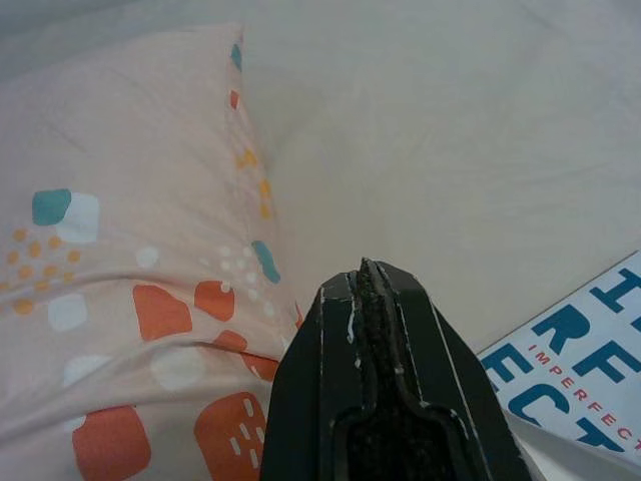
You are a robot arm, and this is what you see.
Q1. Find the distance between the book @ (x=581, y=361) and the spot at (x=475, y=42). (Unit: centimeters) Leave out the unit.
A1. 39.1

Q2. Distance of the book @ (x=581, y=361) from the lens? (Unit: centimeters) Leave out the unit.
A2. 27.8

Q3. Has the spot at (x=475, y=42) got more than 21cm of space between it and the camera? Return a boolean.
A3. true

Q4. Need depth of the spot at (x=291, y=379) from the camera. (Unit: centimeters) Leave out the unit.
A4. 6.7

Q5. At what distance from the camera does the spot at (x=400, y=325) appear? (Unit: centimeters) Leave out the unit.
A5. 7.2

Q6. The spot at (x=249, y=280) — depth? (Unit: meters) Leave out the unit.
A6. 0.230

